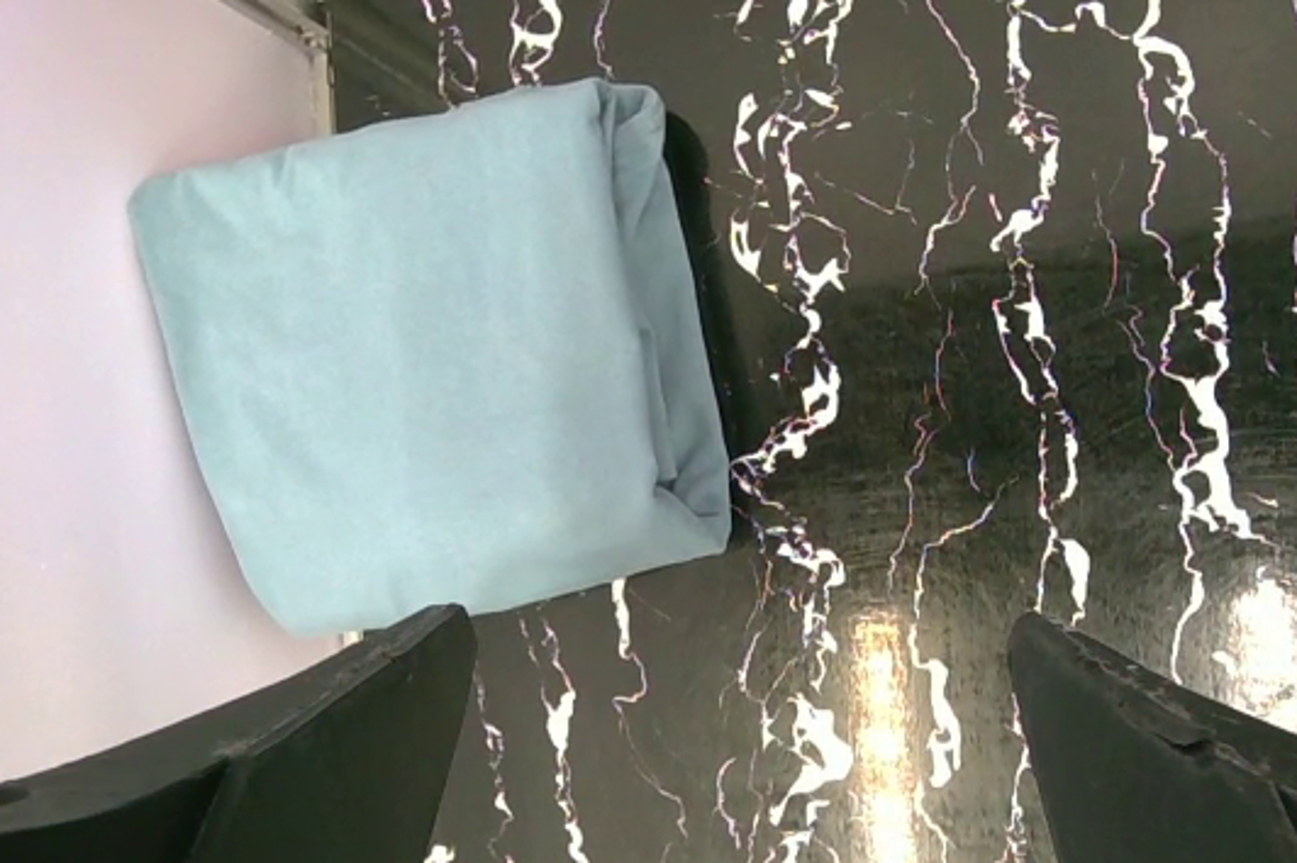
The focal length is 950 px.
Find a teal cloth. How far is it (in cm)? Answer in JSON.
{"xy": [432, 320], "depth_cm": 39.0}
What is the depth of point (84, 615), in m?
0.398
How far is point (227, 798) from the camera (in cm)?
8.2
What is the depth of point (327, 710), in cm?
10.1
